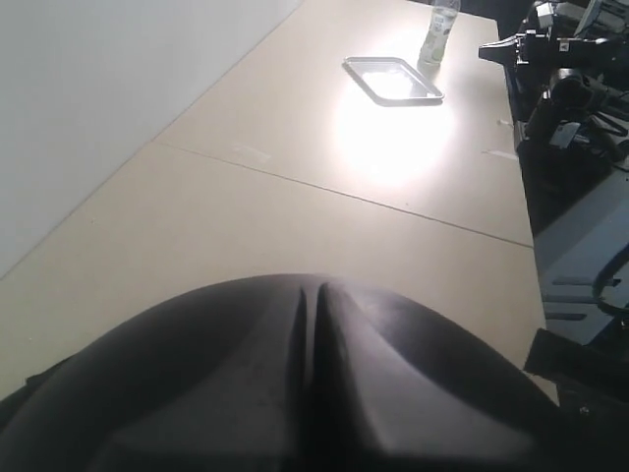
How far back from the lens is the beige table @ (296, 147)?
84.2 cm
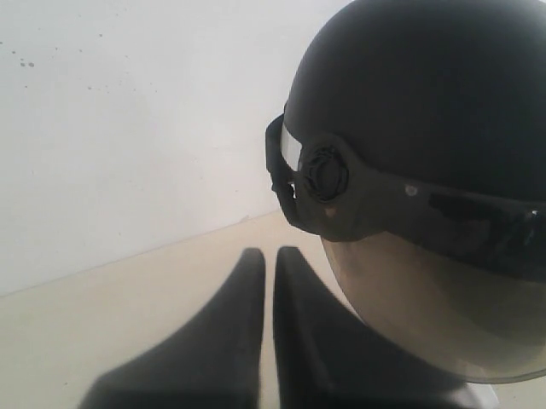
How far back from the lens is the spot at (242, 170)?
78.4 cm
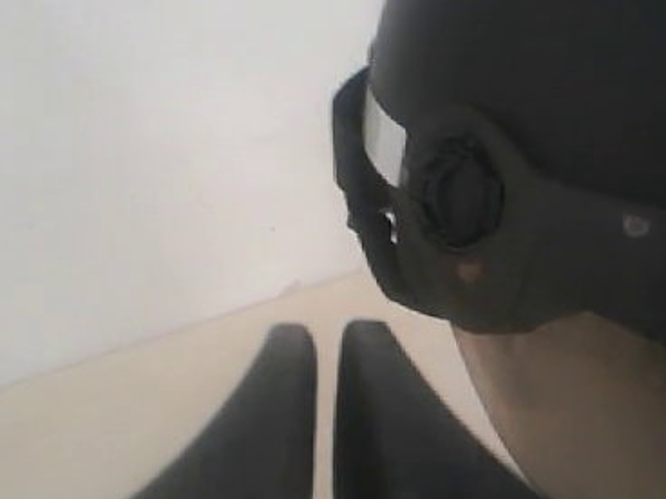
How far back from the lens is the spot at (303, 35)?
73.1 cm
